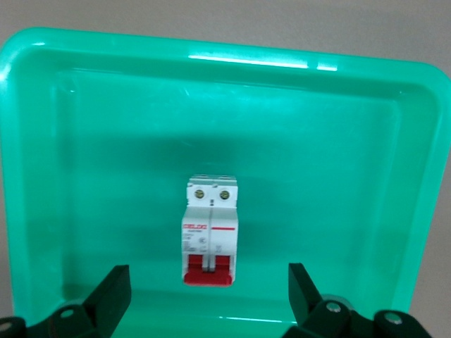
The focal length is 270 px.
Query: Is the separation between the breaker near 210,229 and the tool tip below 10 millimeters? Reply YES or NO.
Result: NO
